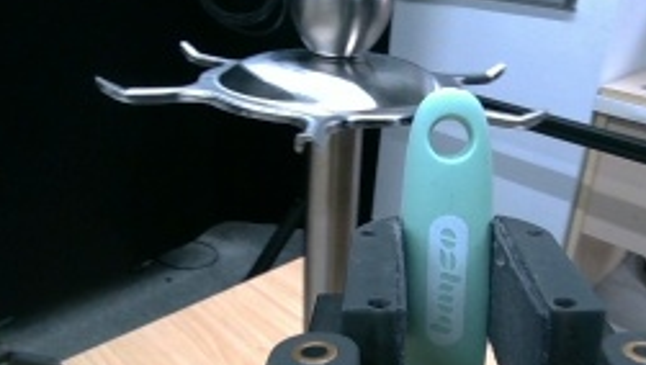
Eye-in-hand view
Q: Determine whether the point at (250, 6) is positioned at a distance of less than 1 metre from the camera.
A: nope
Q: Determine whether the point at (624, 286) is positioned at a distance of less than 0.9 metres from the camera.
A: nope
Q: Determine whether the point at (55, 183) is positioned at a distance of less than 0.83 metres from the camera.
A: nope
